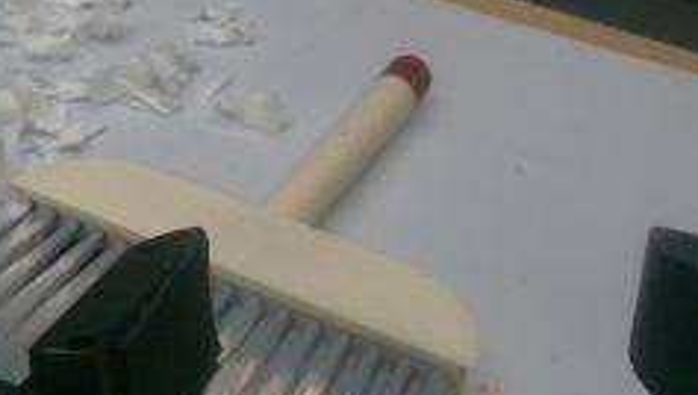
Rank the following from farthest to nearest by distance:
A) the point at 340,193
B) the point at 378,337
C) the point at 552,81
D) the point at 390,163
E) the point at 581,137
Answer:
the point at 552,81, the point at 581,137, the point at 390,163, the point at 340,193, the point at 378,337

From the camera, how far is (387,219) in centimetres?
25.4

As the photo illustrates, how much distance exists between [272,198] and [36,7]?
21.8cm

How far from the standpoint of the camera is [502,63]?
377 mm

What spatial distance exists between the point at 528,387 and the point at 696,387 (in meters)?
0.119

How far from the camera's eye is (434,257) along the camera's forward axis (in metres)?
0.239

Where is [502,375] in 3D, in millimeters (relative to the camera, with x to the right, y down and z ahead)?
(49, 57, 198)

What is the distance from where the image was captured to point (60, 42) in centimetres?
33.5

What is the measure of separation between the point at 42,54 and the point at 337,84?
0.476 feet

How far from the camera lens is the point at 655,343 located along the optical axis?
0.295 ft

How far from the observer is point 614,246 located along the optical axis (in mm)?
256

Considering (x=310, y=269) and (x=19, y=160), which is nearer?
(x=310, y=269)

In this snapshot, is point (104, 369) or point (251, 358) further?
point (251, 358)

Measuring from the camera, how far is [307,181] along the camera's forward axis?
244mm

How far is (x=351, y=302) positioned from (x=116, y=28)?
0.806 feet

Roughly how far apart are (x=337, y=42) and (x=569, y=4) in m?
1.436

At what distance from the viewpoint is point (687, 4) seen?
5.016ft

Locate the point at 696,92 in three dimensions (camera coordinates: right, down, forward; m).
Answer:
(0.206, -0.061, 0.375)

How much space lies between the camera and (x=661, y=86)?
14.75 inches

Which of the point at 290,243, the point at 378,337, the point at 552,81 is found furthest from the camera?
the point at 552,81

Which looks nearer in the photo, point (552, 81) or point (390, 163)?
point (390, 163)

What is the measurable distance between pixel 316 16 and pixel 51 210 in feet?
0.762

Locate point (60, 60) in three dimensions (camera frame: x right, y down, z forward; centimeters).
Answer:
(-14.0, -6.6, 32.2)
